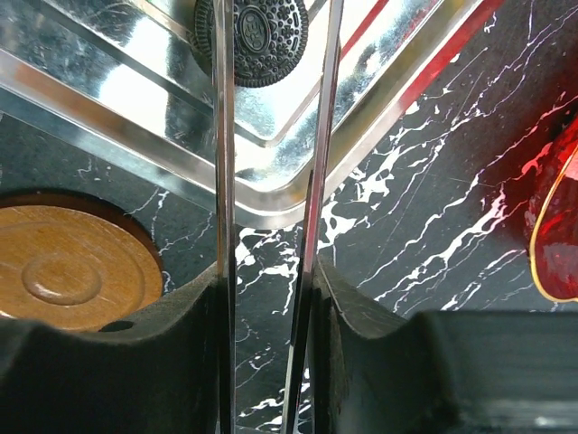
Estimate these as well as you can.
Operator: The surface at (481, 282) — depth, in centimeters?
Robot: 30.2 cm
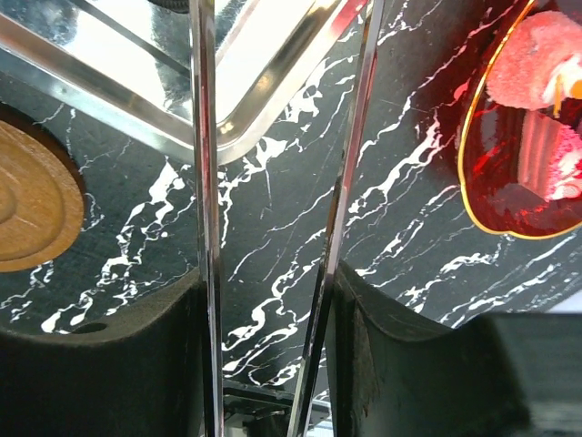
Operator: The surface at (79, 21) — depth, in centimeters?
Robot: 16.1 cm
